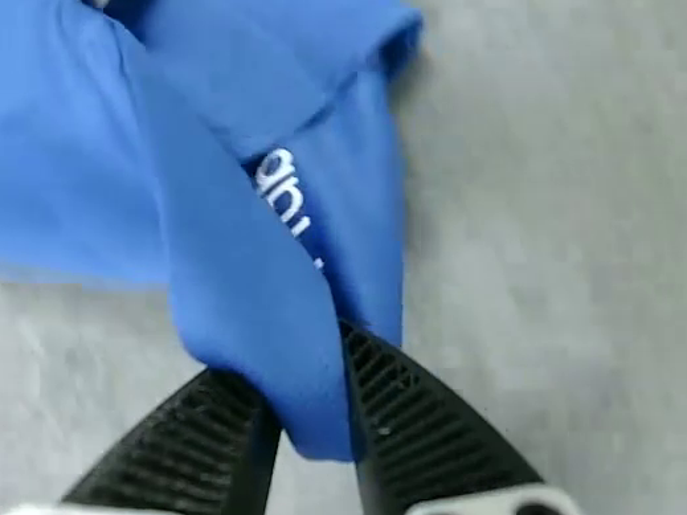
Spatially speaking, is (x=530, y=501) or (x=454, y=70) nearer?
(x=530, y=501)

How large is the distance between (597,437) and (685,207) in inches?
4.02

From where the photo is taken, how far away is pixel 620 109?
241mm

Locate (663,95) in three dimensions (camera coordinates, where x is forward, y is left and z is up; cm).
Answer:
(24.2, -12.9, 6.5)

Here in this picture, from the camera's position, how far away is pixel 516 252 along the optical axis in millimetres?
247

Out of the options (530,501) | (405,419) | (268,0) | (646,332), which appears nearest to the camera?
(530,501)

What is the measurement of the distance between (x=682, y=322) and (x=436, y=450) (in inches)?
7.99

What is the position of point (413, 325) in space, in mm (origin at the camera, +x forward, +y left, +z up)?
(249, -29, -28)

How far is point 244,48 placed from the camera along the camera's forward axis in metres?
0.208

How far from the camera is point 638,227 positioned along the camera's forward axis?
0.245m

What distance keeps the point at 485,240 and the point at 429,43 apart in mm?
82

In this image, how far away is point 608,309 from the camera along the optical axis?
0.824 ft

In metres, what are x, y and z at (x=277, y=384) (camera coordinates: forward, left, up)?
(0.118, 0.013, -0.025)

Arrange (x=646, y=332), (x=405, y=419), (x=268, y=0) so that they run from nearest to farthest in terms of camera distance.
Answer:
(x=405, y=419) → (x=268, y=0) → (x=646, y=332)

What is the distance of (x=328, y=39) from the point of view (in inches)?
8.29

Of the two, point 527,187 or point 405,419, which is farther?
point 527,187

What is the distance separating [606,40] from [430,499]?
0.713 ft

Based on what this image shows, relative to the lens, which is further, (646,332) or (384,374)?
(646,332)

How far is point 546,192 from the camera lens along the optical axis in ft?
0.795

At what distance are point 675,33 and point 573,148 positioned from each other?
0.062 meters

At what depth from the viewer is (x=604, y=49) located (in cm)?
23.9

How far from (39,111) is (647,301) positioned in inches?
9.45

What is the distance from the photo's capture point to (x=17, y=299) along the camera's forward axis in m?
0.243
